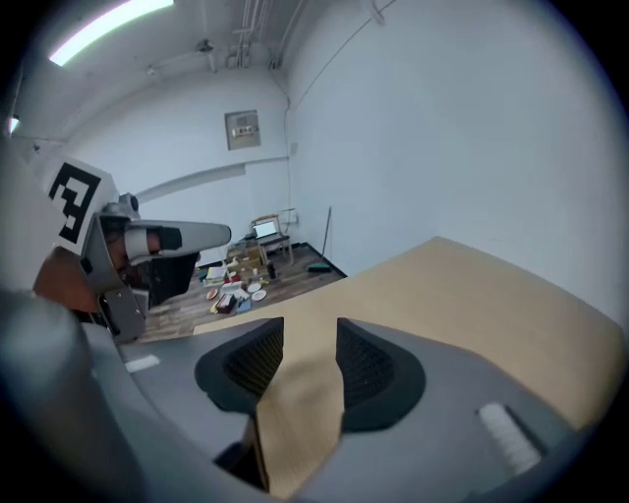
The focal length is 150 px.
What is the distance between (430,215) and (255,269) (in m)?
1.677

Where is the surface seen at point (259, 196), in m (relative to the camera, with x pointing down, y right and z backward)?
(-0.771, -0.793, -2.077)

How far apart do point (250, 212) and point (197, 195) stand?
82.2cm

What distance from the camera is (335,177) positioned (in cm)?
122.0

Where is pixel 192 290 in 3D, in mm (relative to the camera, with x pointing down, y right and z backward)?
(508, -1479, -1488)

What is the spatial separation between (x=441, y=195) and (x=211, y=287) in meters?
2.166

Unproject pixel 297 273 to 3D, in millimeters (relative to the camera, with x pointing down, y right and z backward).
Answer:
(275, -178, -1623)

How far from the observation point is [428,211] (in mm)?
615

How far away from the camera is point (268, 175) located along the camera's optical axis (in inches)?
79.28

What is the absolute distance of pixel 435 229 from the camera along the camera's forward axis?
599mm

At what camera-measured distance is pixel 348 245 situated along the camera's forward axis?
1303mm

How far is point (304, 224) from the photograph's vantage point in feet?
6.955

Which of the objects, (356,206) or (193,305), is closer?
(356,206)

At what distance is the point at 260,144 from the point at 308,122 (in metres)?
0.831

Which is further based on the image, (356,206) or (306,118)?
(306,118)

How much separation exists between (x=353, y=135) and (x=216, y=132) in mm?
1893

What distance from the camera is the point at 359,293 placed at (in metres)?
0.354

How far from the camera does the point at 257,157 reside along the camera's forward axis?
6.101 ft

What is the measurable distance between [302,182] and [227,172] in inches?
42.86

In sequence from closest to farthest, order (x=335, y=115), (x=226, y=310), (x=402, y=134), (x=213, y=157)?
1. (x=402, y=134)
2. (x=335, y=115)
3. (x=226, y=310)
4. (x=213, y=157)

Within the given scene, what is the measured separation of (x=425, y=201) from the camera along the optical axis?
615 mm

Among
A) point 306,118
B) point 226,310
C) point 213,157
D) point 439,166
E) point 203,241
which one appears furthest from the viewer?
point 213,157

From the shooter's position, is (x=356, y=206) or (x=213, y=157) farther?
(x=213, y=157)
